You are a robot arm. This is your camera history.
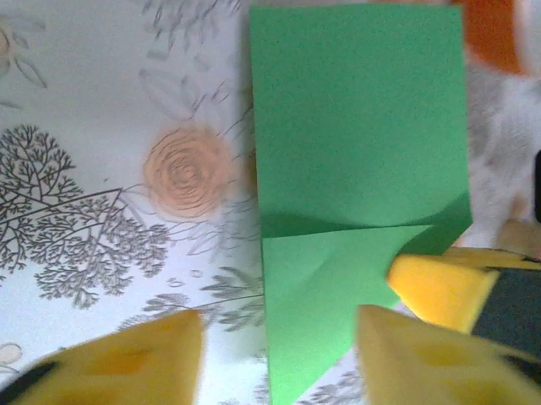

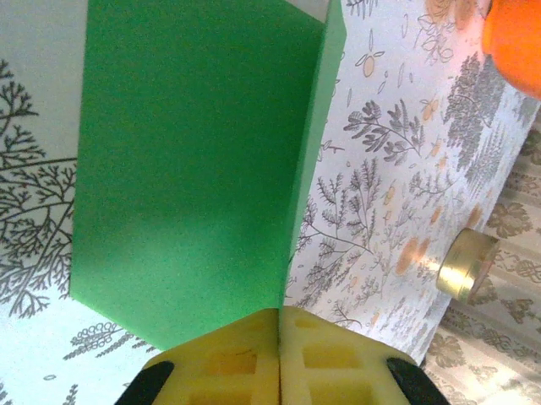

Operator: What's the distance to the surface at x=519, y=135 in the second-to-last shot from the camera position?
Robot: The camera is 40.7 cm from the surface at x=519, y=135 in the second-to-last shot.
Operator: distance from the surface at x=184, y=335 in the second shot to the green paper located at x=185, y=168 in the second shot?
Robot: It comes to 5.9 cm.
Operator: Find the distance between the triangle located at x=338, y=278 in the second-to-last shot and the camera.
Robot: 15.0 cm.
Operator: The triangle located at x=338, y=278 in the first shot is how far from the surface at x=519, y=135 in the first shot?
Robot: They're about 39.7 cm apart.
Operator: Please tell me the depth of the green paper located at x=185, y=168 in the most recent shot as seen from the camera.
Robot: Roughly 9.5 cm.
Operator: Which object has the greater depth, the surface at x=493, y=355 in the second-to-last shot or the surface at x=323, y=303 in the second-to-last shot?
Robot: My answer is the surface at x=323, y=303 in the second-to-last shot.
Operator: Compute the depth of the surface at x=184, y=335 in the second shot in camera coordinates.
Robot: About 11.3 cm.
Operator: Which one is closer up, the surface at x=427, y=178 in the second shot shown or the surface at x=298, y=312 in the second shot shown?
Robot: The surface at x=298, y=312 in the second shot shown is closer to the camera.
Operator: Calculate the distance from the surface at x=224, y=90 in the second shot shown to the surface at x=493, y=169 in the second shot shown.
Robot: It's about 47.3 cm.
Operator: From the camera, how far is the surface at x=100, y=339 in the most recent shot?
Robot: I'd say 10.7 cm.
